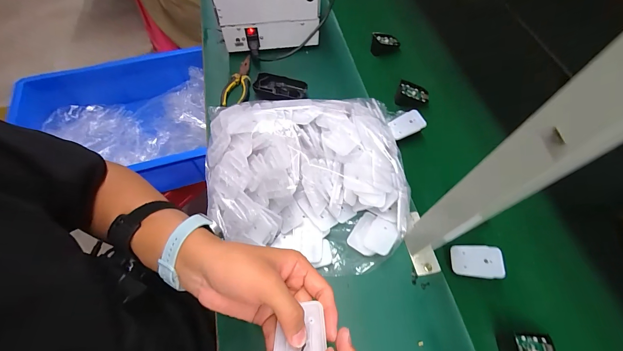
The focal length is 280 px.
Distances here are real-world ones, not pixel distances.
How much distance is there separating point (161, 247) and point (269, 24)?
20.33 inches

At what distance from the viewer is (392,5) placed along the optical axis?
174.4cm

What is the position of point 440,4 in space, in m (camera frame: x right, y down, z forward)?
(0.793, -1.049, 1.714)

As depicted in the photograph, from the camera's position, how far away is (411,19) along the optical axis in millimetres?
1807

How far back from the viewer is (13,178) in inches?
8.93

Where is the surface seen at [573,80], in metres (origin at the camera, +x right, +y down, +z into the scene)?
(0.162, -0.059, 0.172)

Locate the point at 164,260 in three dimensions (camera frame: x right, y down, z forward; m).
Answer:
(-0.144, 0.083, 0.273)

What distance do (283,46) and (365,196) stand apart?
1.407 ft

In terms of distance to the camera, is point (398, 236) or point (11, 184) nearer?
point (11, 184)

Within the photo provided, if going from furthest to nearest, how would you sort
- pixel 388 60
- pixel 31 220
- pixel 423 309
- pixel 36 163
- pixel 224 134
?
pixel 388 60 → pixel 224 134 → pixel 423 309 → pixel 36 163 → pixel 31 220

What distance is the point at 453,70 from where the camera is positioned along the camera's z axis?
1858 mm

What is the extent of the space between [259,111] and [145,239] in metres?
0.279

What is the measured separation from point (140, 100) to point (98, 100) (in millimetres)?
120

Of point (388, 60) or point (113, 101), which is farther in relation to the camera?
point (388, 60)

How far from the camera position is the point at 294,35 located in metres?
0.637

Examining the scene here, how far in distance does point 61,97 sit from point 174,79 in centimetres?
32.8

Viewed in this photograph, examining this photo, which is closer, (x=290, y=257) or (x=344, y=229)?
(x=290, y=257)

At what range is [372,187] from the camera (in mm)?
436

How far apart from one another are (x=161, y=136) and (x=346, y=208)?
582 millimetres

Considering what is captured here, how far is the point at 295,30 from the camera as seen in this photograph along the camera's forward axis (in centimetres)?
62.8

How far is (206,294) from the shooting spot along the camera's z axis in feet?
0.843

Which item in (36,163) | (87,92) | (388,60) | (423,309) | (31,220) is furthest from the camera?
(388,60)

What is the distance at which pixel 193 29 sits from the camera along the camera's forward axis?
134.5 cm
